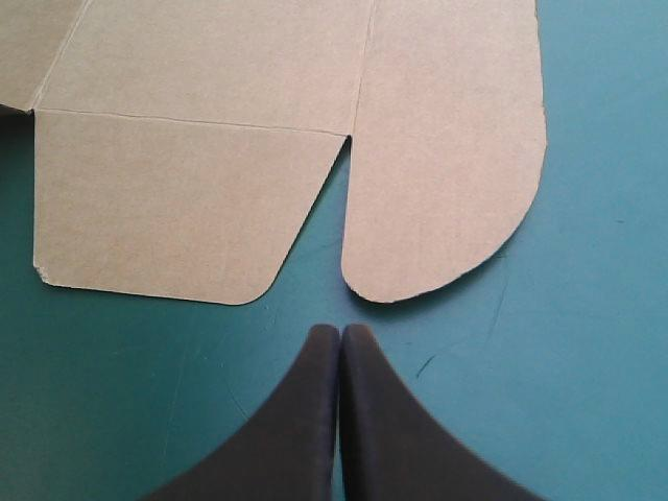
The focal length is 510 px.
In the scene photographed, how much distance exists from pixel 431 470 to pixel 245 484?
0.023 meters

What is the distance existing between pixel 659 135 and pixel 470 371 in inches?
5.54

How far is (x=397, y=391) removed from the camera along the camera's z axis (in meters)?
0.089

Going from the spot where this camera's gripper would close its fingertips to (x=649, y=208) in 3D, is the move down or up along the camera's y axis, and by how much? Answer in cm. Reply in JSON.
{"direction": "up", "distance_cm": 4.0}

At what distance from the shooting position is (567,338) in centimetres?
20.2

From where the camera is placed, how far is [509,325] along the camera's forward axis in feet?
0.676

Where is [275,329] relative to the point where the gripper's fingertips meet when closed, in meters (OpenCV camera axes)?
(-0.025, 0.010, 0.089)

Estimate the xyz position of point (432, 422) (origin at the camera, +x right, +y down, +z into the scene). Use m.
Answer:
(0.015, 0.030, 0.080)

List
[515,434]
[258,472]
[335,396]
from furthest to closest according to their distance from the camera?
[515,434]
[335,396]
[258,472]

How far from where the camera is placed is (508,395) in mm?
194

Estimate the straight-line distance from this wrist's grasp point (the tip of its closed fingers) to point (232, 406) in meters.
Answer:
0.096

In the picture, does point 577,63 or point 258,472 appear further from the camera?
point 577,63

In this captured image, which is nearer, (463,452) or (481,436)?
(463,452)

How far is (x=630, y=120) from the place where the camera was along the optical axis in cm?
24.0

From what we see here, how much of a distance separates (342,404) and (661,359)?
0.157m

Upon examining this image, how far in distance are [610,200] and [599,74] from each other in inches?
2.73

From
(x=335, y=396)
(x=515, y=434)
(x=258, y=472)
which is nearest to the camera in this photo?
(x=258, y=472)

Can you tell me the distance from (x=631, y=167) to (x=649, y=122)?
1.05 inches

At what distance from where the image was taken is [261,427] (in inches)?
3.02

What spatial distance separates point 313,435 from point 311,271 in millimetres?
148

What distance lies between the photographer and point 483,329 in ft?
0.675

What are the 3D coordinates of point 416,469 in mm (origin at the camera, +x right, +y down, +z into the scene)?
(11, 31, 66)

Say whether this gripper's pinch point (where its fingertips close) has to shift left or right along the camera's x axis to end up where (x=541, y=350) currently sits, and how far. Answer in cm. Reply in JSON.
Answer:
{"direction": "right", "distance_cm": 7.9}

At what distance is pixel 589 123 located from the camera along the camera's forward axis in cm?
24.2

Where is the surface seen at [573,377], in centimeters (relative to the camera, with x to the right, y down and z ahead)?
(9.1, 5.7, 19.6)

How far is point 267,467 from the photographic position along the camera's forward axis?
0.066 m

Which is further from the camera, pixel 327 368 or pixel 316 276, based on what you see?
pixel 316 276
